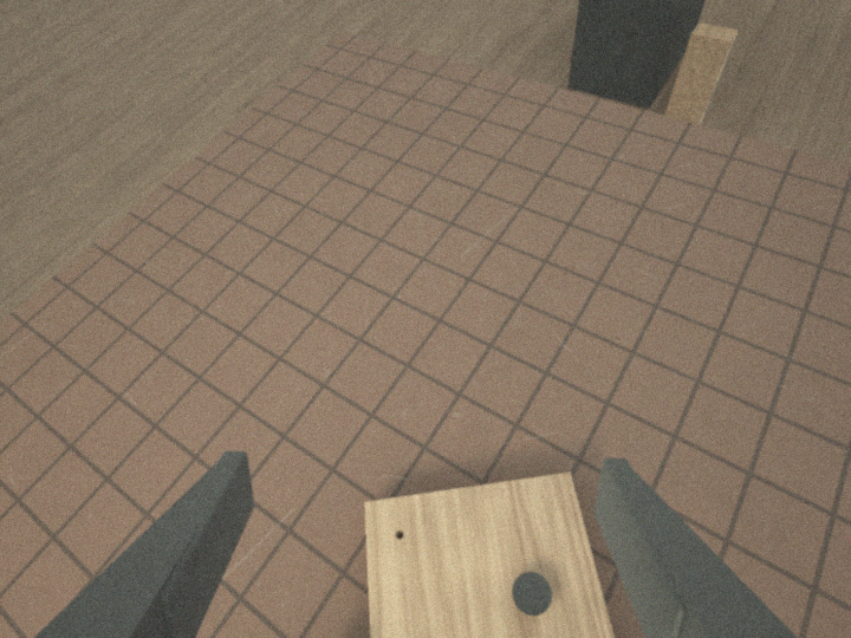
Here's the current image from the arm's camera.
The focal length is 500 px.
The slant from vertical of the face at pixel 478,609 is 90 degrees.
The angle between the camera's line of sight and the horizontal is 57 degrees.
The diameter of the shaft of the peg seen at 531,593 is 2 cm.
